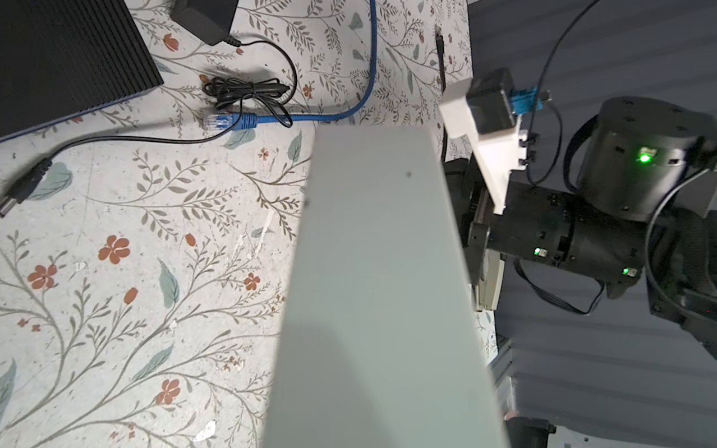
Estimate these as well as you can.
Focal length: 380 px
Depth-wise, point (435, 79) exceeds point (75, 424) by 38 cm.
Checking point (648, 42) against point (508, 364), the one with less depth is point (648, 42).
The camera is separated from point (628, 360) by 70 cm.
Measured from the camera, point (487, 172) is 26 cm away.
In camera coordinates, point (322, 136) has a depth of 8 cm.
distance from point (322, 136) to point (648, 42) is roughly 81 cm
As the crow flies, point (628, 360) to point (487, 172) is 65 cm.
